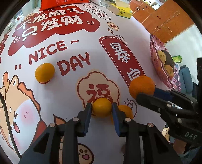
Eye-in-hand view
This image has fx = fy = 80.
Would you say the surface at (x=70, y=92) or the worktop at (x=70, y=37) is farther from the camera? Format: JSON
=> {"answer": "worktop at (x=70, y=37)"}
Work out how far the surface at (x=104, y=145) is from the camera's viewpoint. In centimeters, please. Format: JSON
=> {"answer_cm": 11.9}
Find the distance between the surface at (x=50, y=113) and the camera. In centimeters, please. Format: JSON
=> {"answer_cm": 10.3}
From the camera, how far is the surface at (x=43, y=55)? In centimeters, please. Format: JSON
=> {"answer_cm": 12.0}
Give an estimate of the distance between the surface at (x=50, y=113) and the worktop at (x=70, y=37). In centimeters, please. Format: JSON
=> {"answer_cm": 16.9}
